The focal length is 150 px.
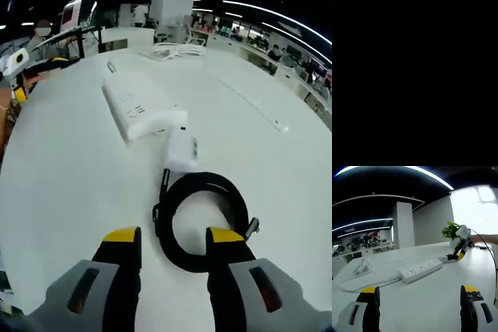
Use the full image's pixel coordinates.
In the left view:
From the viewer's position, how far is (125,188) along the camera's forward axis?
0.16 metres

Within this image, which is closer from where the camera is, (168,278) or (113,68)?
(168,278)

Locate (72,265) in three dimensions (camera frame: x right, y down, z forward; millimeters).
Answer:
(-103, 107, 106)

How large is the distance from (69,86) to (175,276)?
0.48m

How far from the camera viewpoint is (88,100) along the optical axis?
257 mm

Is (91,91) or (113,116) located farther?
(91,91)

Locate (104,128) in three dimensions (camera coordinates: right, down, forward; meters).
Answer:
(-0.096, -0.059, 0.210)

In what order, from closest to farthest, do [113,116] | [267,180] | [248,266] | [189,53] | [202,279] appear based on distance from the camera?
[248,266], [202,279], [267,180], [113,116], [189,53]

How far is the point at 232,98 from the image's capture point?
0.29 meters

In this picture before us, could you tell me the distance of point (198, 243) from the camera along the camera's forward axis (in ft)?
0.42

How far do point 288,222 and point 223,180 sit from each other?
132 mm

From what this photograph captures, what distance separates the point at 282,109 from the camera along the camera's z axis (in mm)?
320

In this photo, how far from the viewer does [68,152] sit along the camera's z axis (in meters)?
0.18

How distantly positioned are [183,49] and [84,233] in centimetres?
63.0

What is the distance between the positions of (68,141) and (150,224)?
0.18 m

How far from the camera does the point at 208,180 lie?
14.1 centimetres

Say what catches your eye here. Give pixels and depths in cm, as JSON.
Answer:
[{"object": "white charger", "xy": [181, 148], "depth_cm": 14.7}]

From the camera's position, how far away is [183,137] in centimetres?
15.5
